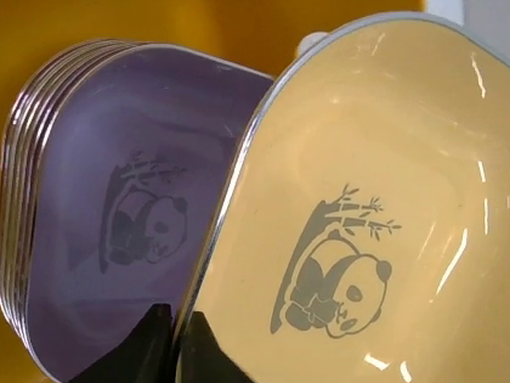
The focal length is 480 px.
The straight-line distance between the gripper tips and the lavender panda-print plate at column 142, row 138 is 3.5 in.
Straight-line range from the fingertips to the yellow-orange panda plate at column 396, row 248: 3.3 in.
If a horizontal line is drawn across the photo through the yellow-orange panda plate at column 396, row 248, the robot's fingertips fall below it.
